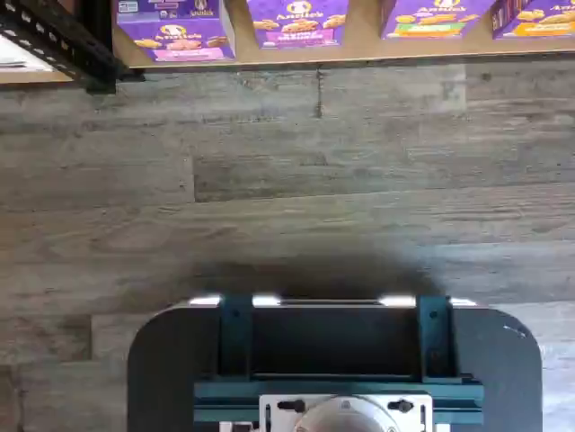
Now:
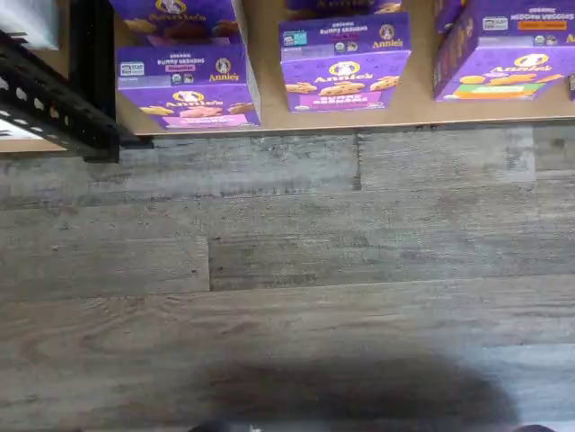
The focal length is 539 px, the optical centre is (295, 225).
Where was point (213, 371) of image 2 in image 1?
[199, 267]
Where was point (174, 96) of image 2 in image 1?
[162, 30]
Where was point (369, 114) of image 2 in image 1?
[326, 51]
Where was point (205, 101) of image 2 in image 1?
[187, 34]
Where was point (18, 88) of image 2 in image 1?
[37, 22]
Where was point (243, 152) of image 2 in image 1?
[222, 85]
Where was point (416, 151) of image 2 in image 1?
[368, 84]
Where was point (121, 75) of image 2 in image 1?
[119, 11]
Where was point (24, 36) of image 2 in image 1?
out of view
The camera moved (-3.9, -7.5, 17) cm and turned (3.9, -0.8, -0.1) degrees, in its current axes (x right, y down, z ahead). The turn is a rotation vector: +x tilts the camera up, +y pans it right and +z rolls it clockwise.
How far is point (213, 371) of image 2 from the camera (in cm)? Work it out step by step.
Same point in image 1: (199, 267)
Lens distortion: small
Without the rotation = (199, 267) rotated by (-3.9, 0.8, 0.1) degrees = (206, 304)
Shift in y = 304 − 371 = -67 px
Pixels from centre = 304 − 225 = 79 px
Depth = (focal length × move down − pixels from centre × move ahead) / shift = (539 × (-7.5) − 79 × 17) / (-67) = (-4042.5 − 1343) / (-67) = -5385.5 / (-67) = 80.4 cm
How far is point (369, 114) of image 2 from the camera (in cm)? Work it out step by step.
Same point in image 1: (326, 51)
Lens distortion: small
Without the rotation = (326, 51) rotated by (-3.9, 0.8, 0.1) degrees = (333, 91)
Shift in x = 333 − 369 = -36 px
Pixels from centre = 333 − 295 = 38 px
Depth = (focal length × move right − pixels from centre × move ahead) / shift = (539 × (-3.9) − 38 × 17) / (-36) = (-2102.1 − 646) / (-36) = -2748.1 / (-36) = 76.3 cm
